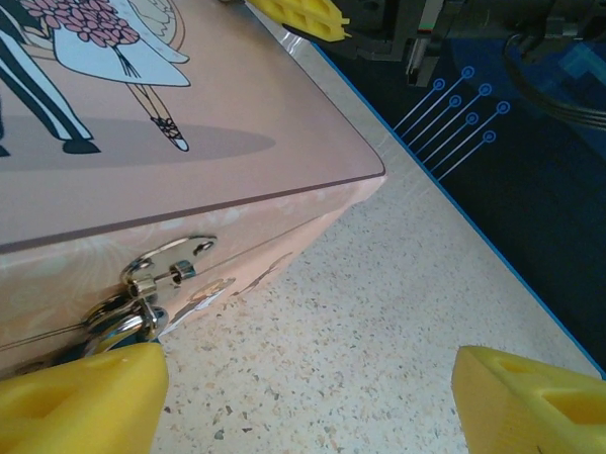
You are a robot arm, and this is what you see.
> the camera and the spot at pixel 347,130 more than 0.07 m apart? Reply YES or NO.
YES
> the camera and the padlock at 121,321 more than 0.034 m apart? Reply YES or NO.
YES
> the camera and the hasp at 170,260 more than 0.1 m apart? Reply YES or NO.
NO
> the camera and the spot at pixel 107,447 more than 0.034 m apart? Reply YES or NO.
YES
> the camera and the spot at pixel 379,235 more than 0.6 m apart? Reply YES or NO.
NO
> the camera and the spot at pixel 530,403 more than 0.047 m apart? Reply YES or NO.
YES
